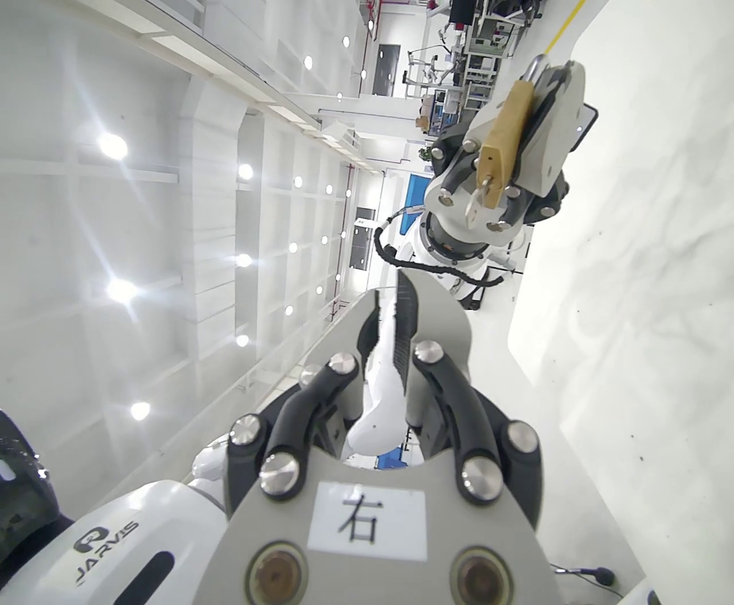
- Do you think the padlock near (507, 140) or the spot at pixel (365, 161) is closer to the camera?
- The padlock near (507, 140) is nearer.
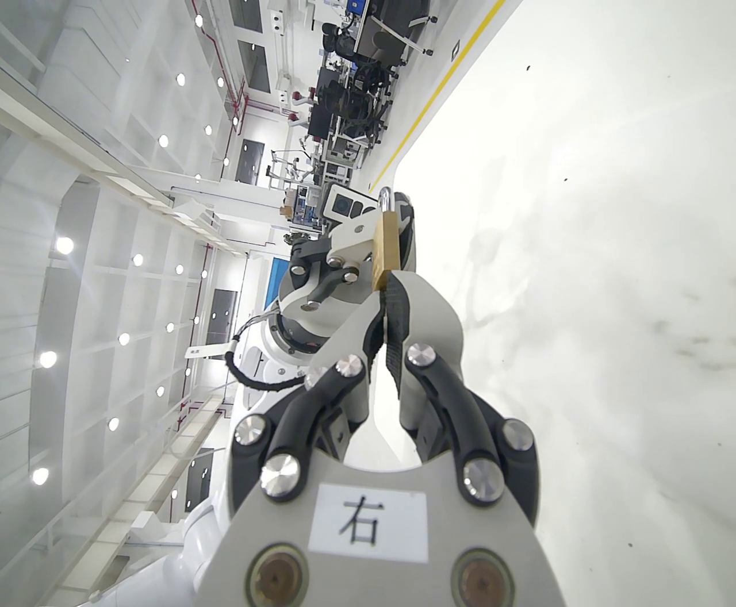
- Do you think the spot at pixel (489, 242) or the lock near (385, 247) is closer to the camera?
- The lock near (385, 247) is nearer.
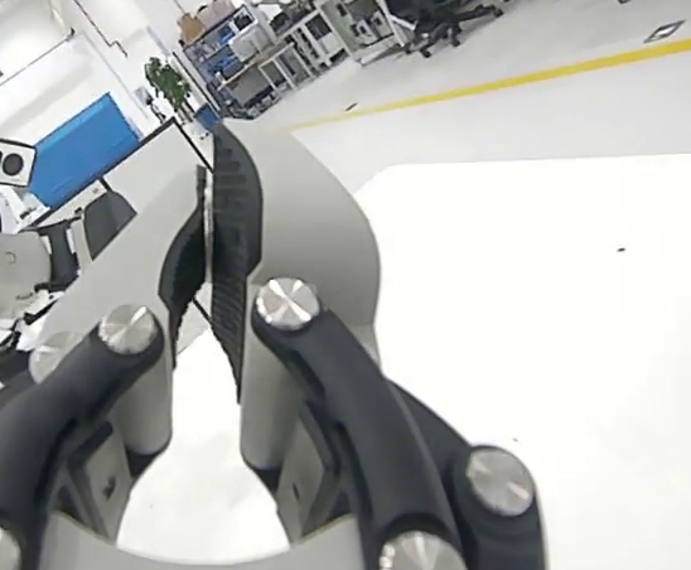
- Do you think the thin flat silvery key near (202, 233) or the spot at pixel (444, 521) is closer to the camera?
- The spot at pixel (444, 521) is nearer.
